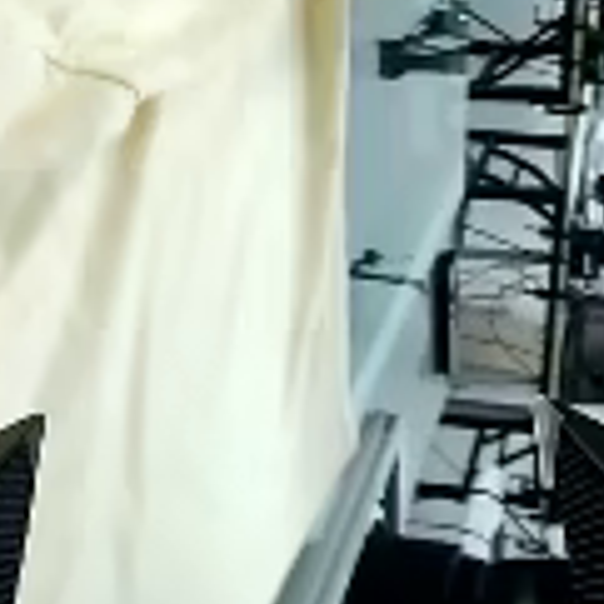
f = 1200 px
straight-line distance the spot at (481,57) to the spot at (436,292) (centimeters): 171
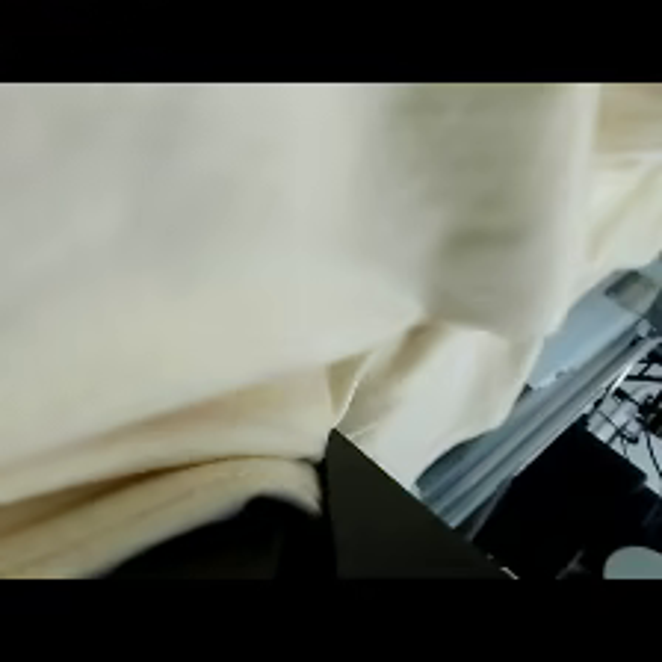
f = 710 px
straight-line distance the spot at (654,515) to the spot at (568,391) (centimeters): 11
